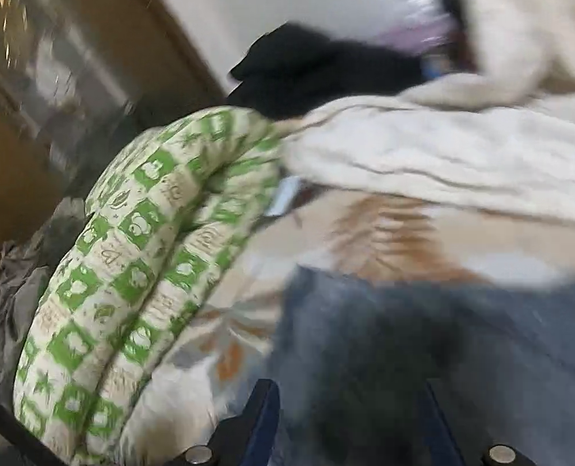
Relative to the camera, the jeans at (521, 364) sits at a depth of 172 mm.
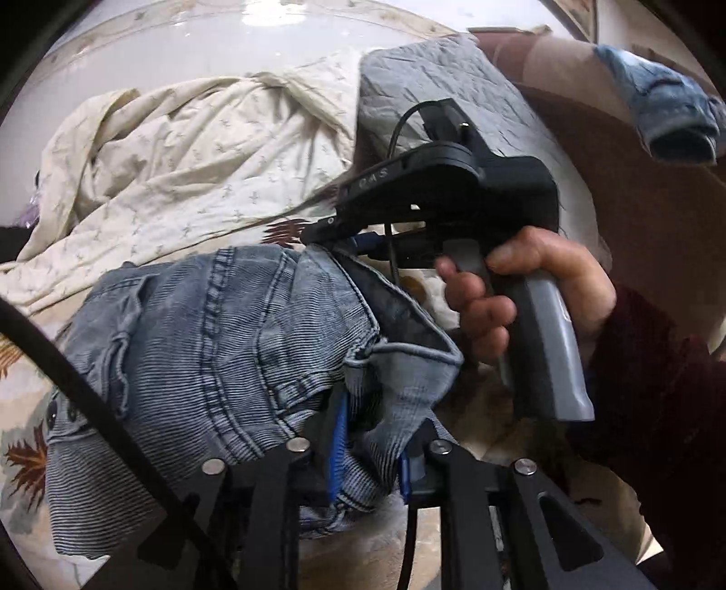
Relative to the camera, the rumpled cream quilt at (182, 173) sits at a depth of 308 mm.
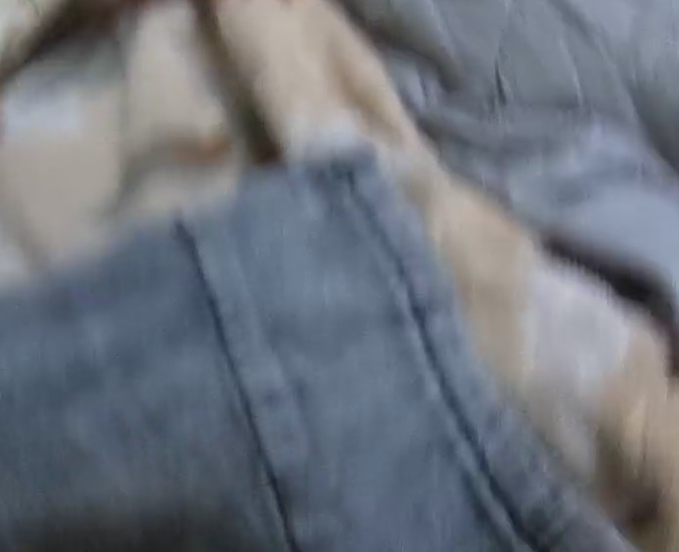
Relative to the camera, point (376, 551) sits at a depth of 125 mm.
